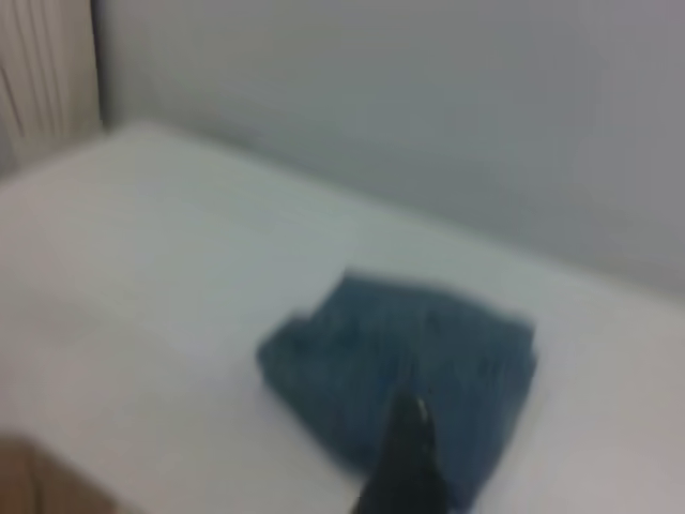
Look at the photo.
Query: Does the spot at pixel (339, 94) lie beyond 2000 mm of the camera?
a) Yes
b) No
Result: b
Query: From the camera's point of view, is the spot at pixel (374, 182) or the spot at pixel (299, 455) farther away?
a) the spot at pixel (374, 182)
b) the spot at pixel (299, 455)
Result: a
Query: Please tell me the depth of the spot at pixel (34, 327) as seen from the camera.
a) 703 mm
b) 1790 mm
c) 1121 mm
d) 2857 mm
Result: a
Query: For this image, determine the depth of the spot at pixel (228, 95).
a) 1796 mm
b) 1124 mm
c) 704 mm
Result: b
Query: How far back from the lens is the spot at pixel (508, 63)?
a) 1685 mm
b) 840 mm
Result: b
